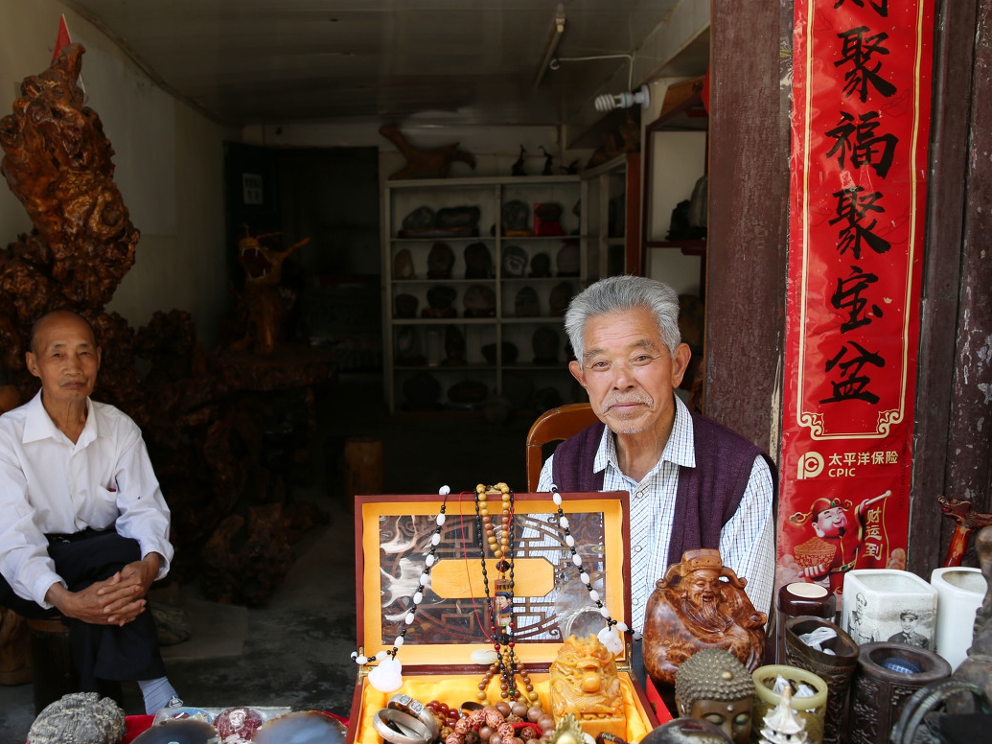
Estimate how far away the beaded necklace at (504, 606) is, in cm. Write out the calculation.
Endpoints: (486, 485), (509, 700)
Real size ~ 32.6 cm
Apparent size = sqrt((509 - 486)**2 + (700 - 485)**2) = 216 px
Focal length ~ 820 px
Distance from the camera = focal length * real size / apparent size = 820 * 32.6 / 216 = 123.8 cm
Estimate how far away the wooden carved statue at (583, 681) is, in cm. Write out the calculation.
Endpoints: (595, 635), (595, 737)
Real size ~ 14.0 cm
Apparent size = 737 - 635 = 102 px
Distance from the camera = focal length * real size / apparent size = 820 * 14.0 / 102 = 112.5 cm
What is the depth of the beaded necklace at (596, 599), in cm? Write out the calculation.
Endpoints: (552, 484), (629, 632)
Real size ~ 25.0 cm
Apparent size = sqrt((629 - 552)**2 + (632 - 484)**2) = 167 px
Distance from the camera = focal length * real size / apparent size = 820 * 25.0 / 167 = 122.8 cm
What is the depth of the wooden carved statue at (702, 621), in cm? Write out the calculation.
Endpoints: (673, 563), (673, 685)
Real size ~ 17.2 cm
Apparent size = 685 - 563 = 122 px
Distance from the camera = focal length * real size / apparent size = 820 * 17.2 / 122 = 115.6 cm
